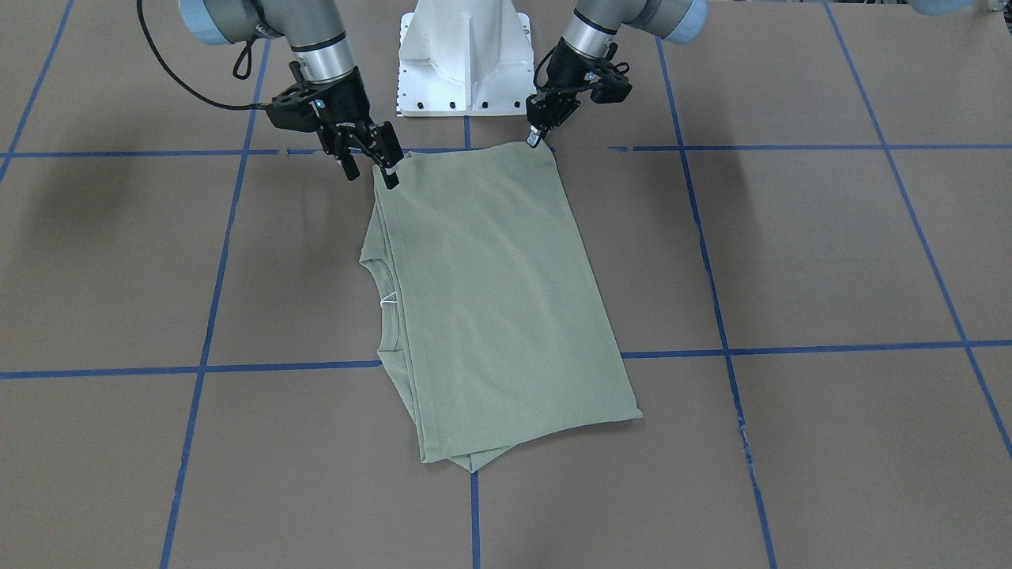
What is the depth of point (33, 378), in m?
0.790
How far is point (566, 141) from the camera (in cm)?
101.9
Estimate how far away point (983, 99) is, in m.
1.116
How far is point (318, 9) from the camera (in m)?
0.671
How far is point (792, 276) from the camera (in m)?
0.918
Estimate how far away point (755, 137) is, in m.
1.046
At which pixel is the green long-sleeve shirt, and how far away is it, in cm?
(506, 339), 84.6 cm
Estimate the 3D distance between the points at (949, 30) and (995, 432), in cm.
89.8
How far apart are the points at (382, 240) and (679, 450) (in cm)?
56.5
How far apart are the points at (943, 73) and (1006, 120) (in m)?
0.152
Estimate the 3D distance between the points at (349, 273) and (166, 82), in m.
0.546
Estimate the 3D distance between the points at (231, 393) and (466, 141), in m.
0.577
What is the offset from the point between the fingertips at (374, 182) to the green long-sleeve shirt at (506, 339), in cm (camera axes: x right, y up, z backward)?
20.9, -24.6, 1.9
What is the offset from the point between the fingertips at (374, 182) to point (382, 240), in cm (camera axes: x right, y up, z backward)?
0.4, -8.8, -3.8
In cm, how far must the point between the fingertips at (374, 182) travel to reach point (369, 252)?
11.3
